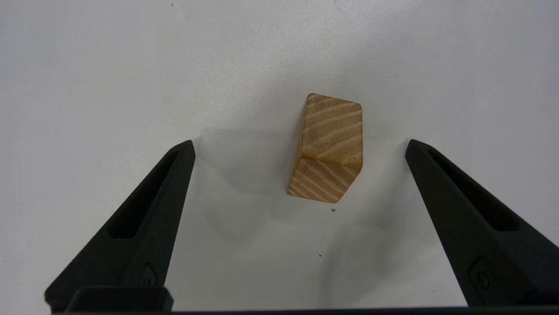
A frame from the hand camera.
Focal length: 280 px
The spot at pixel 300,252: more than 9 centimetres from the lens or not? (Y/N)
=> Y.
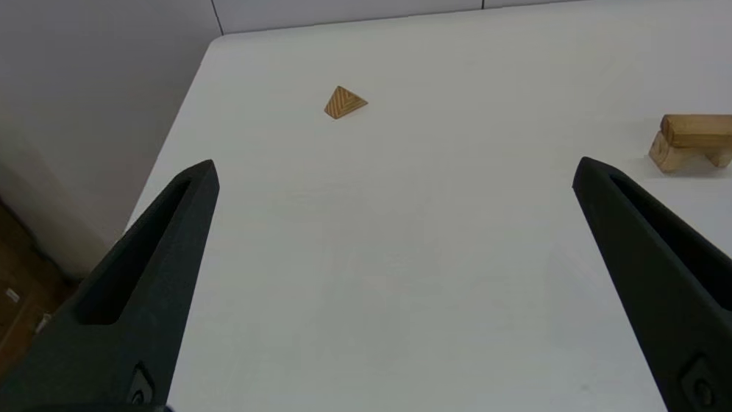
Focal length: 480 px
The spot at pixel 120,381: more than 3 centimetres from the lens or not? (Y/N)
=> Y.
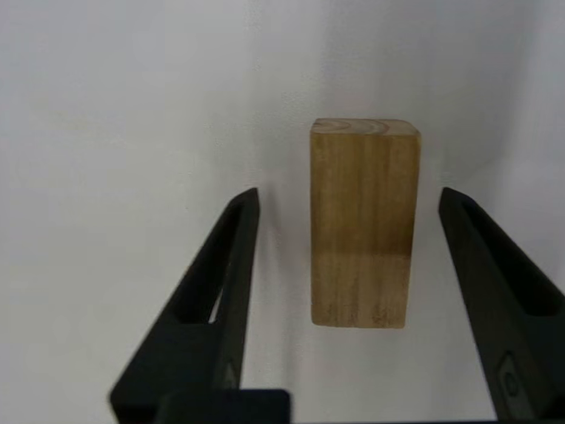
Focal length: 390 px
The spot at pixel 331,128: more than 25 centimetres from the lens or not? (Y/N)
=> N.
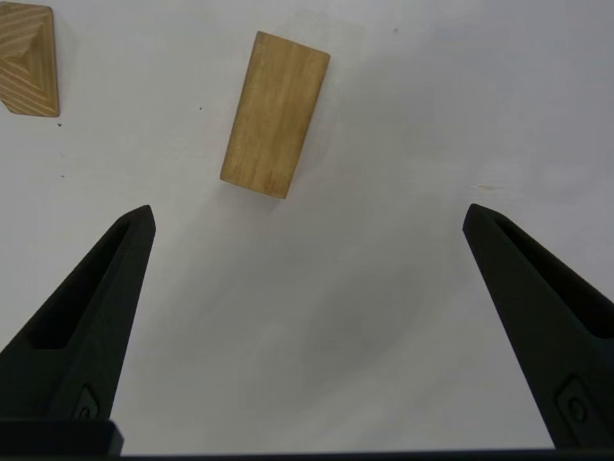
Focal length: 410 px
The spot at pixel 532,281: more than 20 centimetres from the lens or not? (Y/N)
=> N.
